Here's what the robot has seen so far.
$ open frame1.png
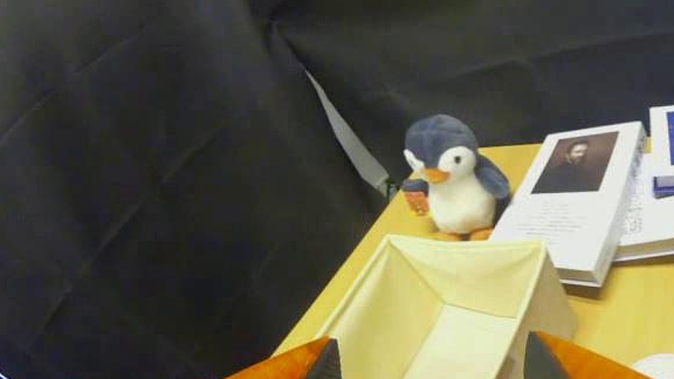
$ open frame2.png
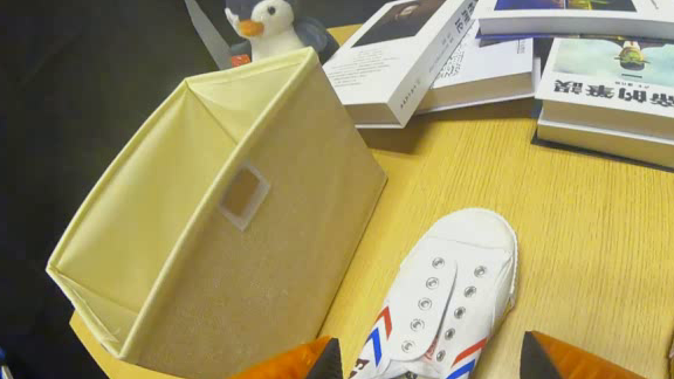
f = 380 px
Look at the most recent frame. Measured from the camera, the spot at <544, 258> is 26.5 cm away.
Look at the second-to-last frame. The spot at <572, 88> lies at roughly 62.3 cm from the camera.
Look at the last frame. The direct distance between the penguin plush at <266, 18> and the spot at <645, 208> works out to 49.2 cm.
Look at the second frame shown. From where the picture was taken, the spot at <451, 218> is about 28.6 cm away.
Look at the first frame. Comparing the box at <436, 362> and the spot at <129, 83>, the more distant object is the spot at <129, 83>.
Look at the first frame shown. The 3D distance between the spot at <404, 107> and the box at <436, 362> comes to 75.6 cm.
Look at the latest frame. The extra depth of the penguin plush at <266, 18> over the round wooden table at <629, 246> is 22.1 cm.
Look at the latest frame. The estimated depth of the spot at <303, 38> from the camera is 49.4 cm.
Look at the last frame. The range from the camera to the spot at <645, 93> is 23.0 cm.
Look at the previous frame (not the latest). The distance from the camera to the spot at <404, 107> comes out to 99.6 cm.
